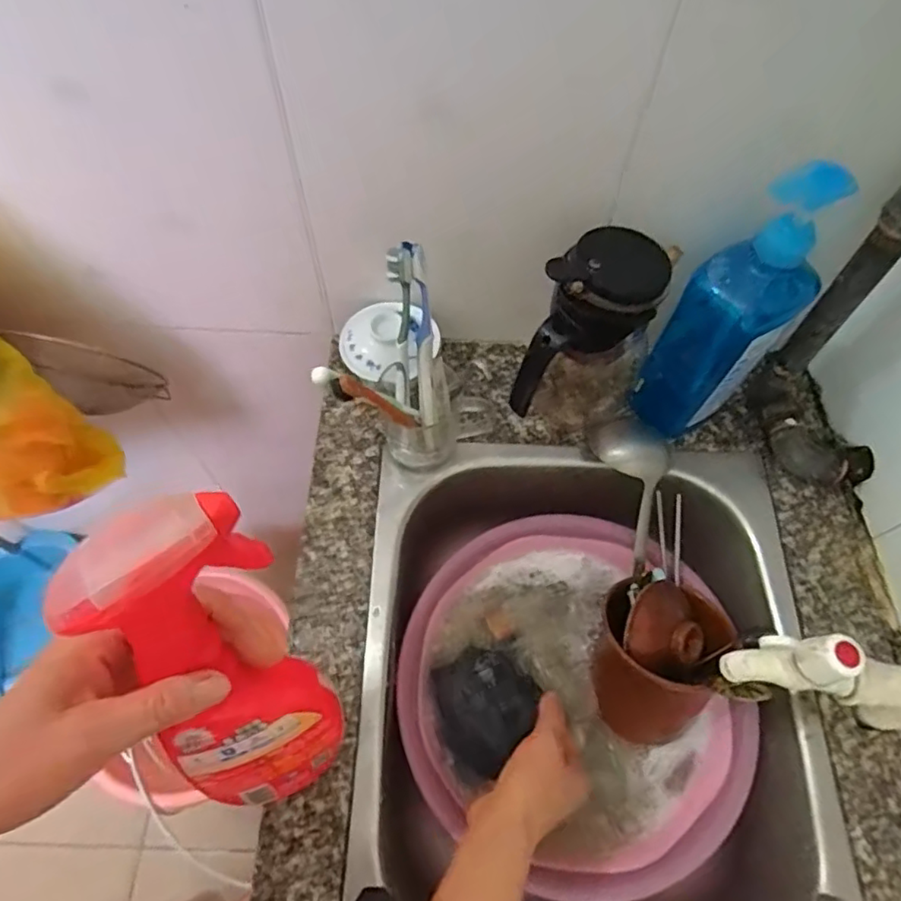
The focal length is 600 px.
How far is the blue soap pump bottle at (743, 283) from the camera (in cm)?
46.8
